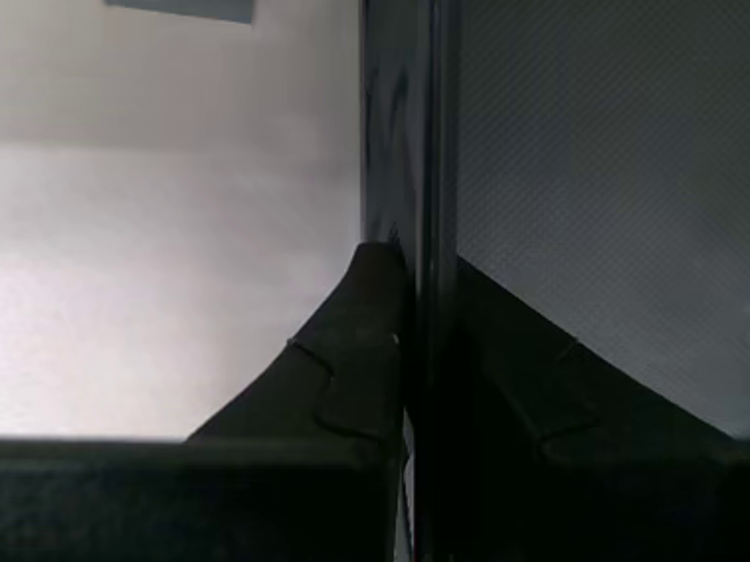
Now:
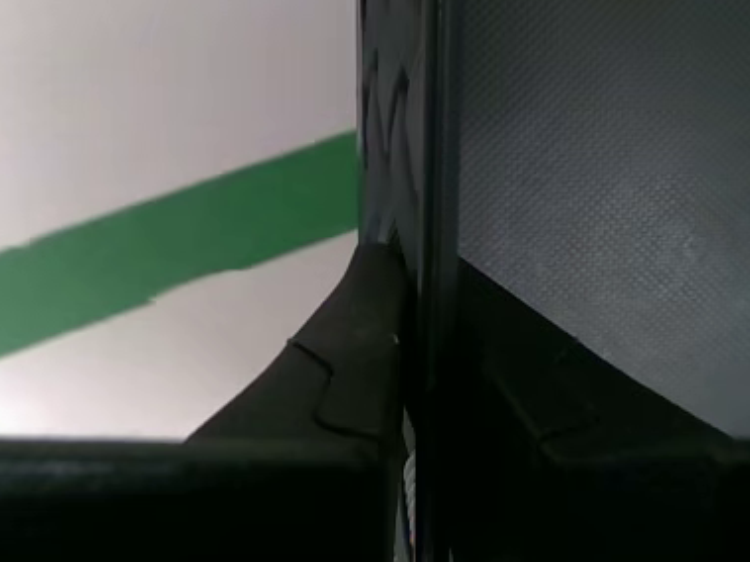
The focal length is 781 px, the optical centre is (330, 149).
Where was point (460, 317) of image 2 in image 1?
on the gripper
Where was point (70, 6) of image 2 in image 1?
hidden
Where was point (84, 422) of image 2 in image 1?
out of view
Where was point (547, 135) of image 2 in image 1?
moved
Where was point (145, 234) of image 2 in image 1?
out of view
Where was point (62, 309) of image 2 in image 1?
out of view
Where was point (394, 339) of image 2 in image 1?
on the gripper
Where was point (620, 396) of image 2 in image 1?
on the gripper
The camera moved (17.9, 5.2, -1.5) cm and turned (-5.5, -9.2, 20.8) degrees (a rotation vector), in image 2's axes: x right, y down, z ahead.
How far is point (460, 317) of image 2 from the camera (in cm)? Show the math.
Match in image 1: it moves with the camera, so can't triangulate
Estimated depth ≈ 8.0 cm
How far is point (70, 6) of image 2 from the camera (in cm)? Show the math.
Match in image 1: hidden, so can't triangulate
Estimated depth ≈ 17.2 cm
